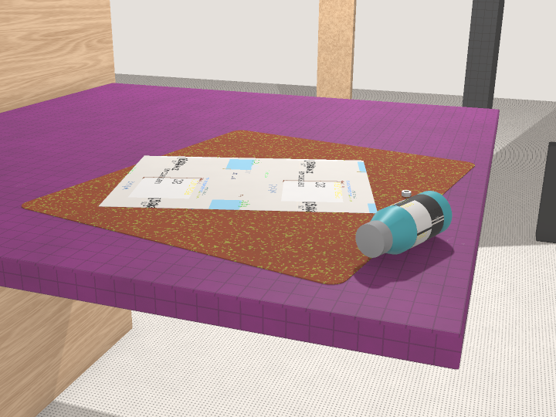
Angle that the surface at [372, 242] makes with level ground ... 90 deg
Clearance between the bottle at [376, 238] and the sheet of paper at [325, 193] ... 2.1 inches
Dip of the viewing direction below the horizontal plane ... 19 deg
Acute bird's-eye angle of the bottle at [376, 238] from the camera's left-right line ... 47 deg
